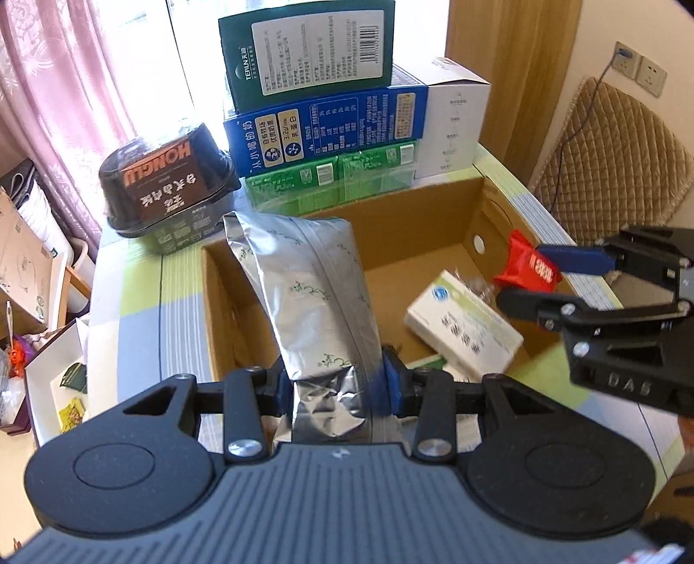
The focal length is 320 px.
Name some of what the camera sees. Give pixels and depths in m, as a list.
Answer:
- silver foil pouch (307, 283): 0.116 m
- open cardboard box (473, 203): 0.373 m
- stiff white carton (464, 324): 0.313 m

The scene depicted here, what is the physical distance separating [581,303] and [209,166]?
42.2cm

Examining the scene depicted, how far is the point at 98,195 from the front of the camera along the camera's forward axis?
1.153 m

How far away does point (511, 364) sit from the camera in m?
0.340

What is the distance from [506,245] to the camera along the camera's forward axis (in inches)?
13.53

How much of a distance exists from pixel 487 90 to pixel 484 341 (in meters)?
0.395

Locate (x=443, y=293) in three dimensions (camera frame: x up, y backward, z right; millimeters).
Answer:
(-19, -330, 109)

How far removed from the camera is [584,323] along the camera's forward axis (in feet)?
0.358

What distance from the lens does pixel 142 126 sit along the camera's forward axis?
1.101 m

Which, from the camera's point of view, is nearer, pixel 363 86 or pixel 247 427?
pixel 247 427

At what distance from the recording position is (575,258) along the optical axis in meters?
0.158

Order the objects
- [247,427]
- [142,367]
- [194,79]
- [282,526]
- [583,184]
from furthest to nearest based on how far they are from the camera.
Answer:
[194,79] → [583,184] → [142,367] → [247,427] → [282,526]

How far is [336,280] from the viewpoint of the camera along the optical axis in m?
0.126

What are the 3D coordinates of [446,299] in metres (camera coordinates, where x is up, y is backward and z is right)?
(-0.024, -0.327, 0.112)

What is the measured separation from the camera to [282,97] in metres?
0.334

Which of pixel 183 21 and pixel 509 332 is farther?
pixel 183 21

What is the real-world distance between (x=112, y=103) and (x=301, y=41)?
1.183 meters

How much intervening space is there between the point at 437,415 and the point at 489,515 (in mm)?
34
